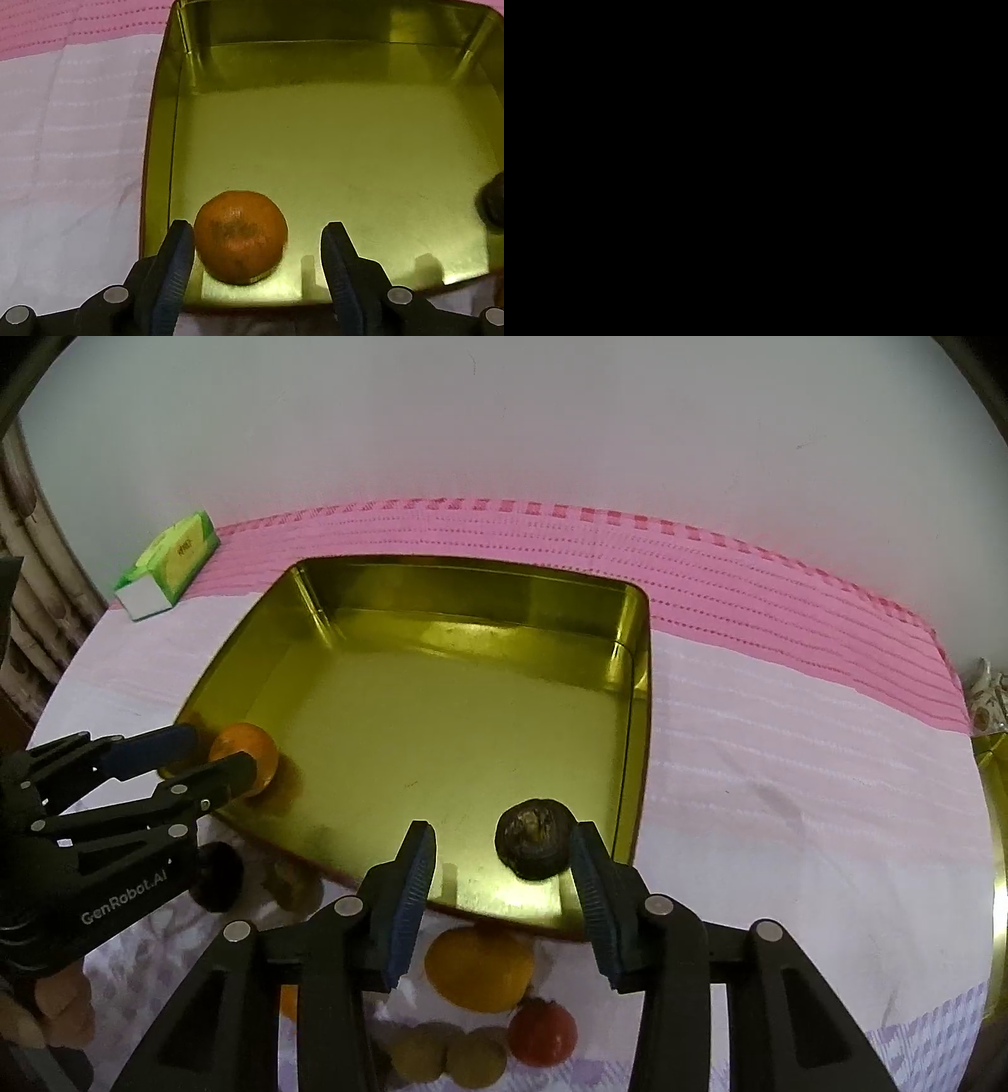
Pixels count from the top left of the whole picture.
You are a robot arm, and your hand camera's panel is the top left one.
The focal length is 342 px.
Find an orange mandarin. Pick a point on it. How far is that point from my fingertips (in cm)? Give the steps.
Where the fingertips would meet: at (253, 227), depth ≈ 13.1 cm
Orange mandarin: at (241, 236), depth ≈ 13.5 cm
Forward = object depth − fingertip depth = 13.5 − 13.1 = 0.4 cm
Right of the fingertips ≈ -0.5 cm
Down from the fingertips ≈ 0.5 cm
Straight-line distance = √(forward² + right² + down²) = √(0.4² + (-0.5)² + 0.5²) = 0.8 cm
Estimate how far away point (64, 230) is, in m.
0.166
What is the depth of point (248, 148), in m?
0.193
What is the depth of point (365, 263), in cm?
8.9
